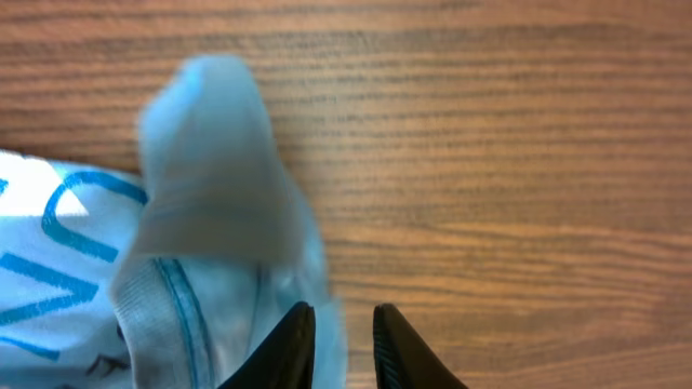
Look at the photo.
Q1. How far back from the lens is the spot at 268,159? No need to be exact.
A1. 6 in.

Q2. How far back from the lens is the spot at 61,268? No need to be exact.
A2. 6 in.

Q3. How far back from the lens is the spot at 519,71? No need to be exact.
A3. 8 in.

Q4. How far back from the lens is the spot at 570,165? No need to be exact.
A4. 8 in.

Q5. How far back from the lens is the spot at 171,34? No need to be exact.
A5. 6 in.

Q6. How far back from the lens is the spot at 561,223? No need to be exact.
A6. 8 in.

